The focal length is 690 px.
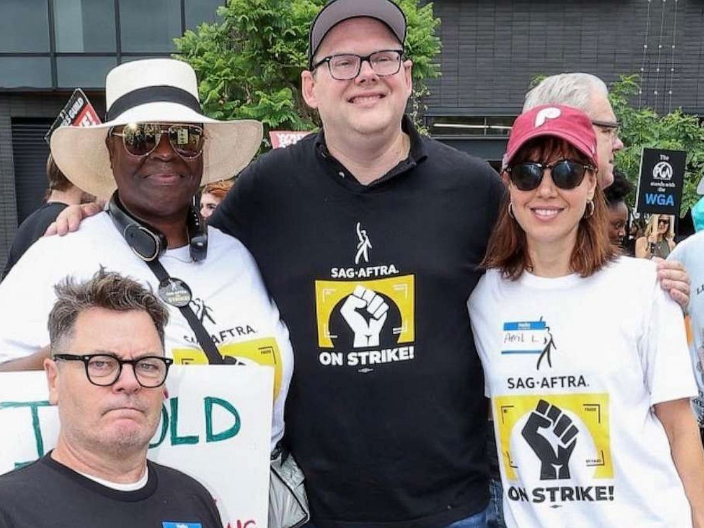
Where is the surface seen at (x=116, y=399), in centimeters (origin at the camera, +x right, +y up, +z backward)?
(-61, -35, -175)

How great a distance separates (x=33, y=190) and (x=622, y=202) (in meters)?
14.5

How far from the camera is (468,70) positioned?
14618 millimetres

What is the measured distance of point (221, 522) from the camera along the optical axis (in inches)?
82.8

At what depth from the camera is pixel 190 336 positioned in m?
2.17

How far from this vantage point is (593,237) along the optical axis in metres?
2.13

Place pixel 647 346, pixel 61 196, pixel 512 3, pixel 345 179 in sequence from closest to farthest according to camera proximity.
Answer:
pixel 647 346
pixel 345 179
pixel 61 196
pixel 512 3

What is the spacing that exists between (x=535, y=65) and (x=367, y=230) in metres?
13.5

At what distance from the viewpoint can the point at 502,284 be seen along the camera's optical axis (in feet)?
7.33

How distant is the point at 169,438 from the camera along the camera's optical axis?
2.17 meters

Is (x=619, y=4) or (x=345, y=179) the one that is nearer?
(x=345, y=179)

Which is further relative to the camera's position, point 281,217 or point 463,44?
point 463,44

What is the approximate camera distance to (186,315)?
7.08 feet

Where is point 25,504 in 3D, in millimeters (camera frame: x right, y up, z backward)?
(-802, -591, -1646)

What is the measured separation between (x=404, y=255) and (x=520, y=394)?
57cm

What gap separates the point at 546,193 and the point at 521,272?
0.26 m

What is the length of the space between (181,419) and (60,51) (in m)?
14.8

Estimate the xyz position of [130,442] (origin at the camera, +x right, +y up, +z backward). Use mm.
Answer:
(-577, -464, -1759)

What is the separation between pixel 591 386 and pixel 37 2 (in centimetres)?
1594

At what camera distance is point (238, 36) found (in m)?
9.53

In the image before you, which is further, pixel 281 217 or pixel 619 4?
pixel 619 4

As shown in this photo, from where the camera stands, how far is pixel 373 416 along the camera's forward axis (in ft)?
7.49

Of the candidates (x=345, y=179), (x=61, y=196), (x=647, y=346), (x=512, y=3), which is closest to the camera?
(x=647, y=346)
